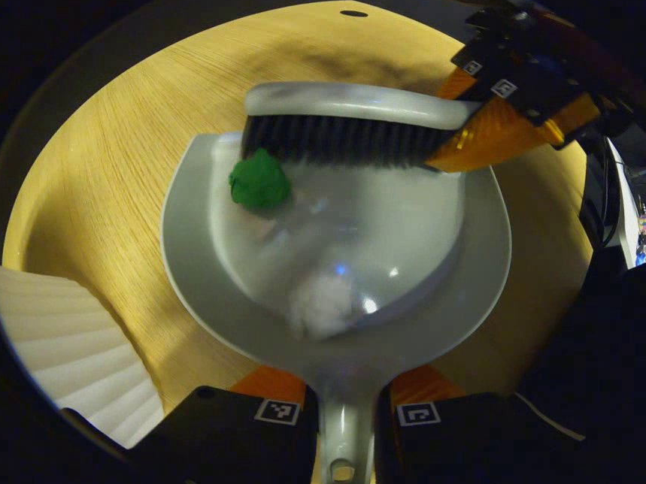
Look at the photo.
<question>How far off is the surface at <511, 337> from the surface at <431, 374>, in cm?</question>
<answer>Estimated: 15.3 cm.</answer>
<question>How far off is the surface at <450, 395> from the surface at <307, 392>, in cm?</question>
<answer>Estimated: 6.1 cm.</answer>
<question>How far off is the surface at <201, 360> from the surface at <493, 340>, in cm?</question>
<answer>Estimated: 25.0 cm.</answer>
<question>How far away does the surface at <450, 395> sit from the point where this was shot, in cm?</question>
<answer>Around 7.0 cm.</answer>
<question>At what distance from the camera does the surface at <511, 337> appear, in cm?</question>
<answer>It's about 16.1 cm away.</answer>
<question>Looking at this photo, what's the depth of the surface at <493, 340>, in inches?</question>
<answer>Around 6.3 in.</answer>
